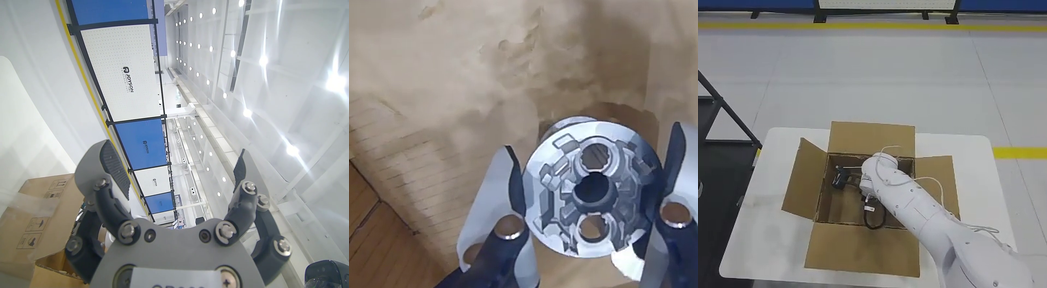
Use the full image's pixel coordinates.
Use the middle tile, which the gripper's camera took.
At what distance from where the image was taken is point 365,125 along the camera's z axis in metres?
0.187

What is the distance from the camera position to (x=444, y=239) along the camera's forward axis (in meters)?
0.228

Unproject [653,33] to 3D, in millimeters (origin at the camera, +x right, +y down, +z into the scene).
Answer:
(60, -52, 140)

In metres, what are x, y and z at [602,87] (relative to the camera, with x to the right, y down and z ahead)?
(0.039, -0.027, 0.158)

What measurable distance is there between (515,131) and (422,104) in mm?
48

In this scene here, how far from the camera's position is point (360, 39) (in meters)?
0.162

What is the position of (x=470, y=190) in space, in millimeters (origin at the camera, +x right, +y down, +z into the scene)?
(-31, 29, 203)

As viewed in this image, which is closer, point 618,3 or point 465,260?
point 465,260

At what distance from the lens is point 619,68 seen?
15.1cm

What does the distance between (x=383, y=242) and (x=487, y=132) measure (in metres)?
0.090

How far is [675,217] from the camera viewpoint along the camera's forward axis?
0.077 meters

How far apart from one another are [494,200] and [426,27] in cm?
9.2

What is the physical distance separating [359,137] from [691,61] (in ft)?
0.585

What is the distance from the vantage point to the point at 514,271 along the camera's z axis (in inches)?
3.33

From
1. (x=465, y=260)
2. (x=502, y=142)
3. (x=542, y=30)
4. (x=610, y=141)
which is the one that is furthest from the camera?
(x=502, y=142)

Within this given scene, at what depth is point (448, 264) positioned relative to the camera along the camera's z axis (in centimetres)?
24.0

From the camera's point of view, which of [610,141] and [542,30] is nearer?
[610,141]

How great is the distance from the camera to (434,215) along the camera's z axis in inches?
8.54

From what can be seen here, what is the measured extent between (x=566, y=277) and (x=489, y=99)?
0.489 feet

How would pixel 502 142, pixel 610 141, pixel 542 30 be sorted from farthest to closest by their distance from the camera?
1. pixel 502 142
2. pixel 542 30
3. pixel 610 141

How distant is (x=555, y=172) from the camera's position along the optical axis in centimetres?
12.0

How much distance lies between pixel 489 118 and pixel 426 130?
0.034 metres
